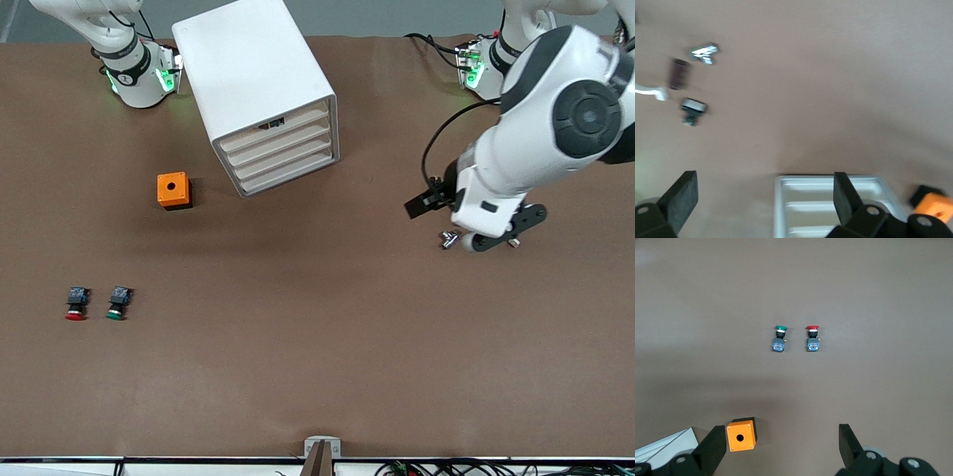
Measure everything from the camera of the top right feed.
What is the depth gap between the gripper fingertips and the dark brown block at column 678, row 73, along the approach direction only? Roughly is fine. -> 332 millimeters
Which way should you move, and how far in each direction, so you point directly at the small black switch at column 693, row 110? Roughly is fine. -> Left: 183 millimeters and up: 2 millimeters
gripper to the dark brown block at column 678, row 73: go left or go right? -> Left
would 180 millimeters of forward travel leave the gripper short of the small black switch at column 693, row 110
Yes or no? -> Yes
How far is the dark brown block at column 678, row 73 from the tool's pointing line, up or down, in the wrist camera image? Roughly is fine. -> Up: 84 millimeters
